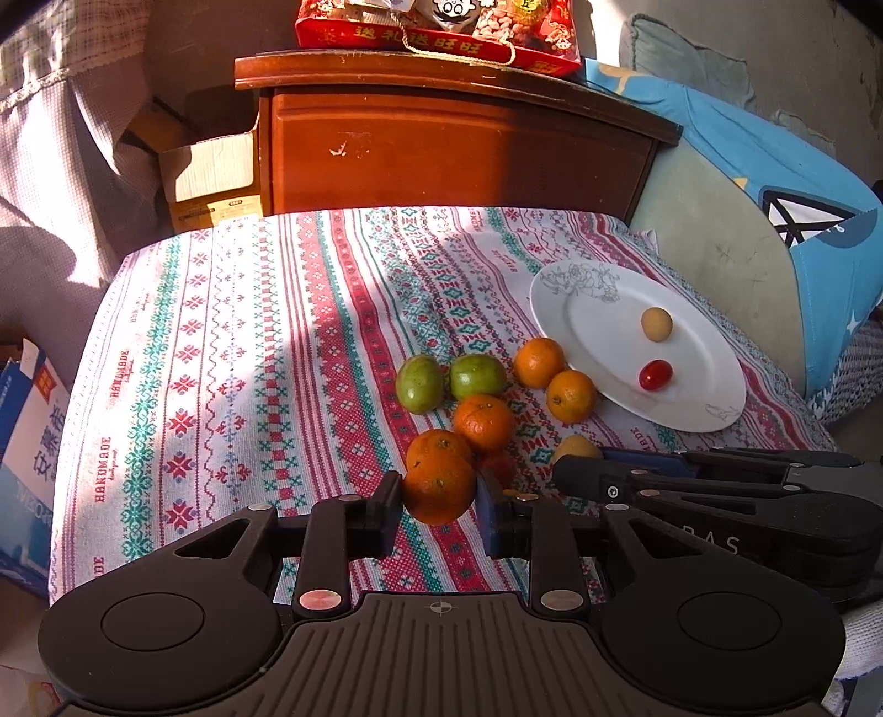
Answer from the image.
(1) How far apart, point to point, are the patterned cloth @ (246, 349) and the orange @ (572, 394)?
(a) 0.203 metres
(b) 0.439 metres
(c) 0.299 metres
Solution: (a)
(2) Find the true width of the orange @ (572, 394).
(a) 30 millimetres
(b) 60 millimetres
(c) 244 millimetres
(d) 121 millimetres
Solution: (a)
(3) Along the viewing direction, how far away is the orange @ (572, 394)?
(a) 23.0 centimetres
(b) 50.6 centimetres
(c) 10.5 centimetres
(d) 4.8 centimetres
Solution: (a)
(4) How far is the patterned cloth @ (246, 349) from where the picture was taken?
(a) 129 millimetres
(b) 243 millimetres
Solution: (b)
